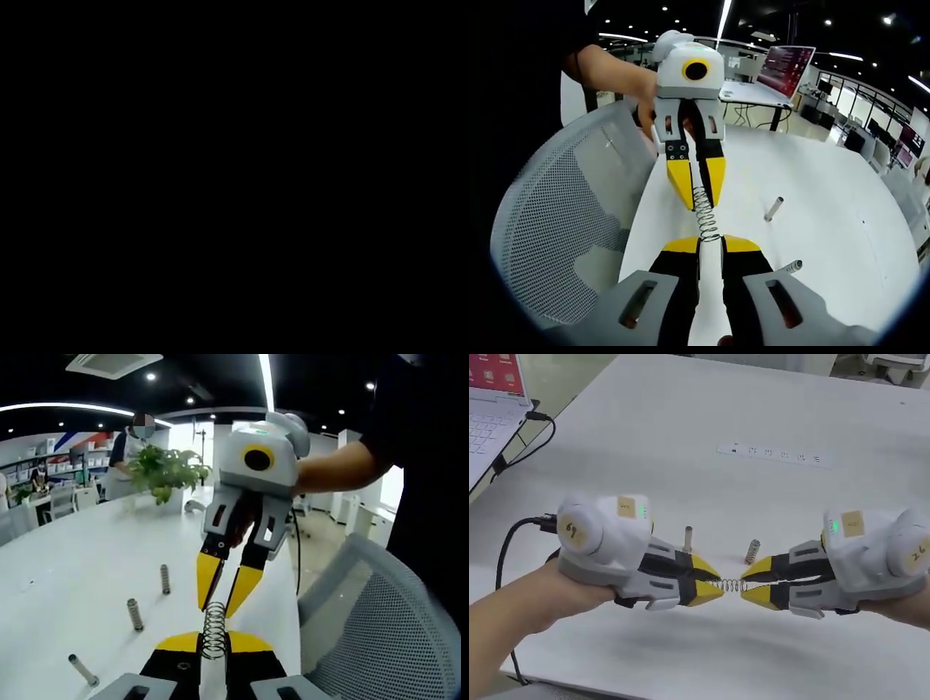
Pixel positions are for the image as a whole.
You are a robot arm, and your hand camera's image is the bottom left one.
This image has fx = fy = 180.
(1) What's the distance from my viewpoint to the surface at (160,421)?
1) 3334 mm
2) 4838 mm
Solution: 2
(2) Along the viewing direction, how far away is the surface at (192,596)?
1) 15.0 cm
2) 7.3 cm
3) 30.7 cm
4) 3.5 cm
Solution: 3
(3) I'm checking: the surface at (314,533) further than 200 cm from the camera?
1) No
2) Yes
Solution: 2
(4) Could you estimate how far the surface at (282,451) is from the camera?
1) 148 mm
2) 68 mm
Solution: 1
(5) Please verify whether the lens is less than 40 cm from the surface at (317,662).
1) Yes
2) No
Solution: 1
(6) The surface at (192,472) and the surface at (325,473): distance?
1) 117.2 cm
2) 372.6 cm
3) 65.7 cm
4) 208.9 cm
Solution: 3
